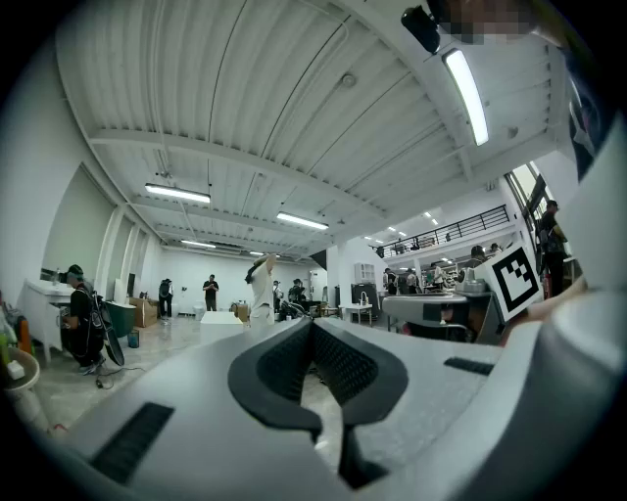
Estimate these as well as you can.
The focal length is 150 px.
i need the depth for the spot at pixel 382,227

Around 3.355 m.

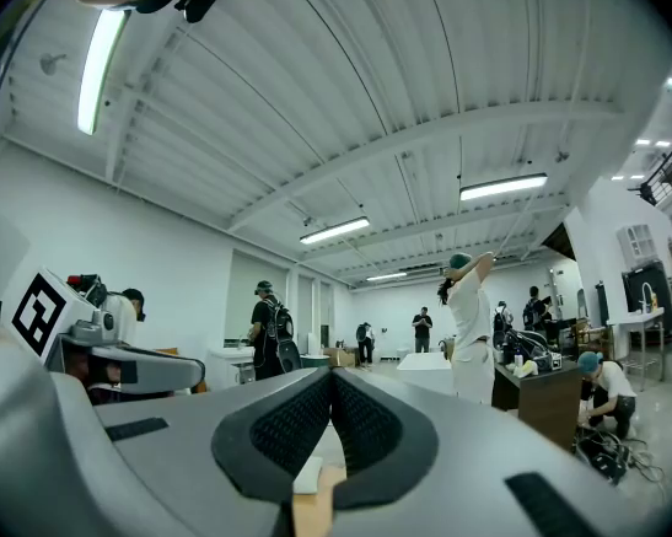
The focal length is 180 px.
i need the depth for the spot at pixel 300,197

Around 2.427 m.

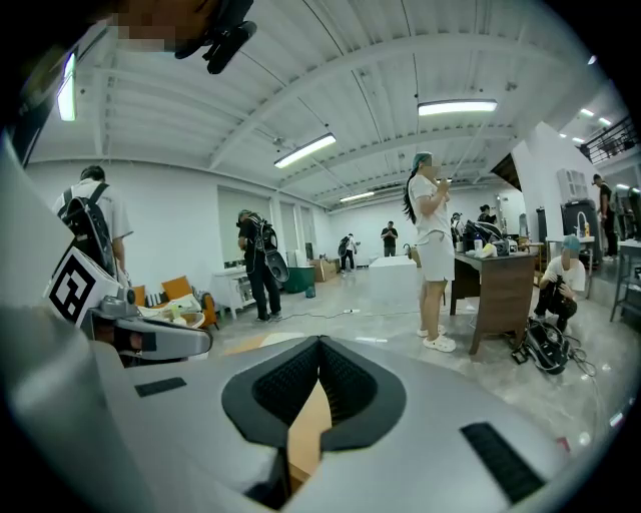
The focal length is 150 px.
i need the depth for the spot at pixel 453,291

Around 1.346 m.

